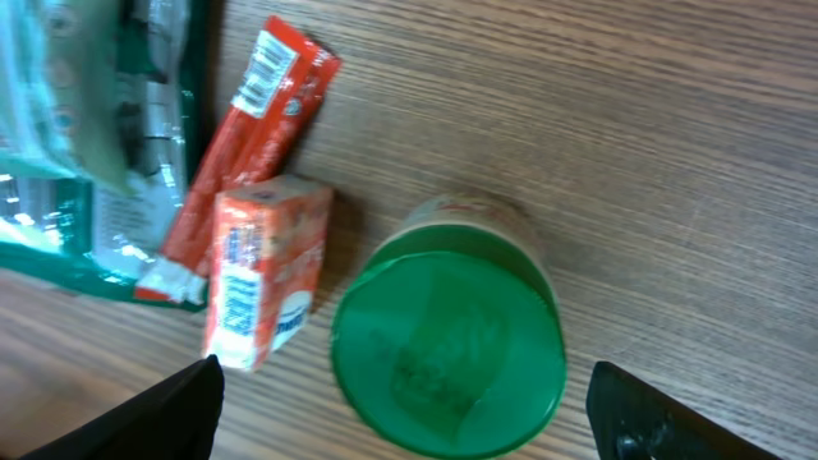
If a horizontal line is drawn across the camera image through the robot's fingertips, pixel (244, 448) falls below it.
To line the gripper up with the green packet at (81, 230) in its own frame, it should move 6.9 inches left and 0.8 inches down.
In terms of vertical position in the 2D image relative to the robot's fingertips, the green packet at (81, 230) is further up.
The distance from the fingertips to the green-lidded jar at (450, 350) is 0.8 inches.
